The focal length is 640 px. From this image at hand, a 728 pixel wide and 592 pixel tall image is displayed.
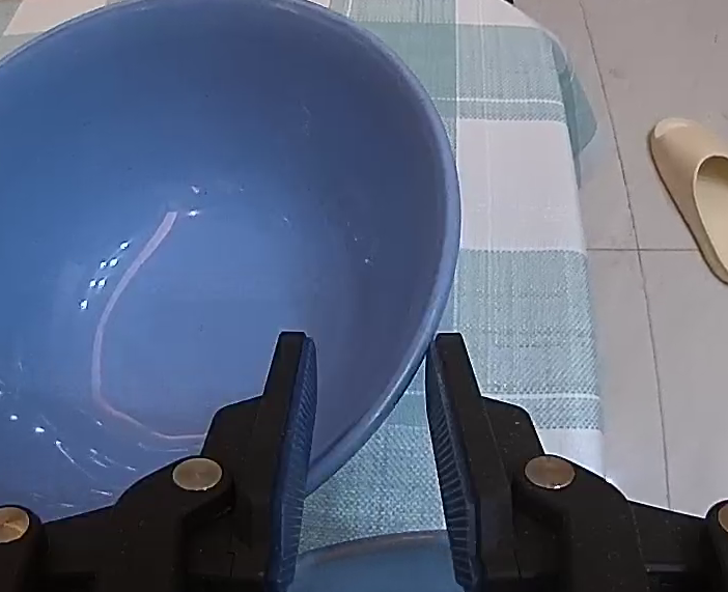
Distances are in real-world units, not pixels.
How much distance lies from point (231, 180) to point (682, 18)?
116.9 cm

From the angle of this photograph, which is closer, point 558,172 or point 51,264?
point 51,264

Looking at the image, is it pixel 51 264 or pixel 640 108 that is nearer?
pixel 51 264

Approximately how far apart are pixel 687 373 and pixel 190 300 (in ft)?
2.331

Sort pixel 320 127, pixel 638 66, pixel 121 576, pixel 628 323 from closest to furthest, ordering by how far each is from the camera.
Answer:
pixel 121 576 < pixel 320 127 < pixel 628 323 < pixel 638 66

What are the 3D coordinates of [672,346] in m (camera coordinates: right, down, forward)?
(0.395, 0.076, 0.753)

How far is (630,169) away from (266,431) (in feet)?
3.005

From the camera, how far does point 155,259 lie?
212 millimetres

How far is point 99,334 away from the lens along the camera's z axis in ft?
0.656

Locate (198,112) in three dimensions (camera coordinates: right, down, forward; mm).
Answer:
(-57, -62, 207)

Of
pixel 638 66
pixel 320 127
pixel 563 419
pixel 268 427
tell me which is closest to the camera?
pixel 268 427

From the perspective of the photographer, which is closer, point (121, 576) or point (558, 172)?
point (121, 576)

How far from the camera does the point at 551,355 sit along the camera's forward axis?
0.254 metres

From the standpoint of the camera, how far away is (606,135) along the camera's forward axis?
914mm

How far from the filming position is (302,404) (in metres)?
0.100

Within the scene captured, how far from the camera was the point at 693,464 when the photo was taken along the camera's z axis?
0.682 m

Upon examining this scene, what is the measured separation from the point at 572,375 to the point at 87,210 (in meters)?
0.195

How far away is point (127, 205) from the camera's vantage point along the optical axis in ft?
0.690

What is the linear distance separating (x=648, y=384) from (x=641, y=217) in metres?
0.251

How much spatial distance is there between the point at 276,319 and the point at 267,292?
0.010m

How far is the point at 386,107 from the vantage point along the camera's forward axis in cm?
16.8

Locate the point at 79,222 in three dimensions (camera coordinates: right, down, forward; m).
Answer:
(-0.097, -0.023, 0.201)

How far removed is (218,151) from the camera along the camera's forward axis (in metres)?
0.212
